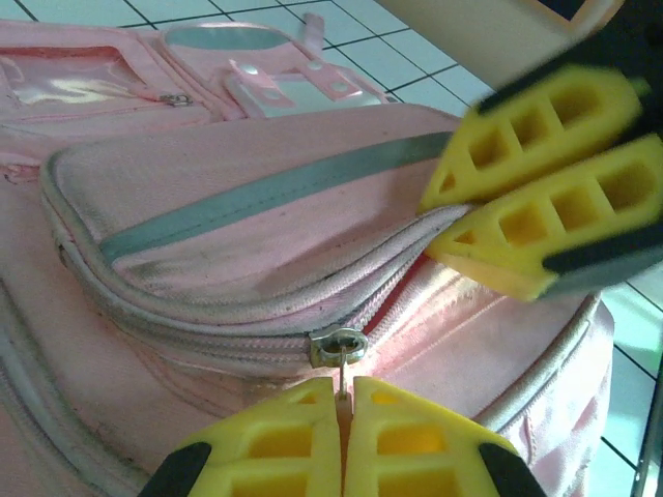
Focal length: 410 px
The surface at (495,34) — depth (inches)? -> 25in.
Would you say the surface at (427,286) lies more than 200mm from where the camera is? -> No.
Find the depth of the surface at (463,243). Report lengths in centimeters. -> 12cm.
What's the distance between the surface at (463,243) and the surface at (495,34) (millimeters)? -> 648mm.
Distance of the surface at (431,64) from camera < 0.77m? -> Yes.
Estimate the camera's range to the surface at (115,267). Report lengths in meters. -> 0.10m.
